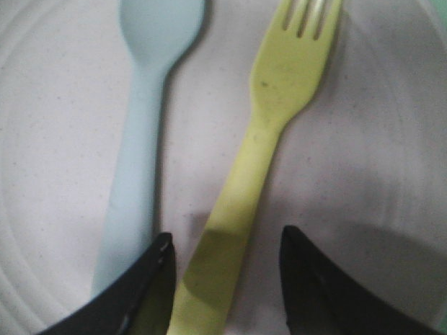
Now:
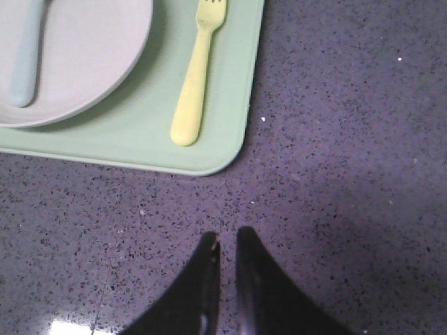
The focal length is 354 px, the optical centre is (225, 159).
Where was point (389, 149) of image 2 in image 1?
out of view
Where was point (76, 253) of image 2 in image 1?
out of view
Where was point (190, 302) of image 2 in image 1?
on the gripper
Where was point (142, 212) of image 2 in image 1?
out of view
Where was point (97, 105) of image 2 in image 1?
out of view
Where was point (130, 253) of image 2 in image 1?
out of view
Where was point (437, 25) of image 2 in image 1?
out of view
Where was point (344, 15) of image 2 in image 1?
out of view
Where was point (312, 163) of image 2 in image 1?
out of view
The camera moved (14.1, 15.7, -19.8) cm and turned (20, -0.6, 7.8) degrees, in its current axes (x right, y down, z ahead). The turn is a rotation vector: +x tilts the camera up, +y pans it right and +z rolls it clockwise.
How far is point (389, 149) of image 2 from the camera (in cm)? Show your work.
Match in image 1: out of view, so can't triangulate
Depth ≈ 26.6 cm
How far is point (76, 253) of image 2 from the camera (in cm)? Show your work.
Match in image 1: out of view, so can't triangulate
Depth ≈ 26.1 cm
